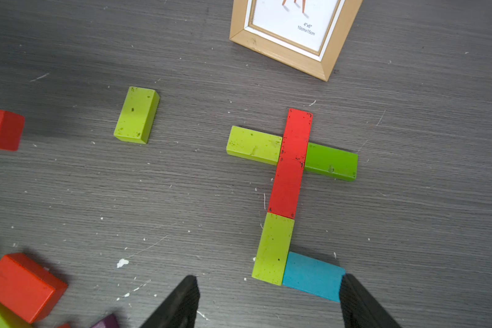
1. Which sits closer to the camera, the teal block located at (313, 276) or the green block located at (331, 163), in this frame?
teal block
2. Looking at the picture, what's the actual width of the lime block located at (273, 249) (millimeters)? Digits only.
29
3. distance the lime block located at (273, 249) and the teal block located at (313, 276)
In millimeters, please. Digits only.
45
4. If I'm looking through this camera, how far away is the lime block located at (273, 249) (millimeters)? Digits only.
202
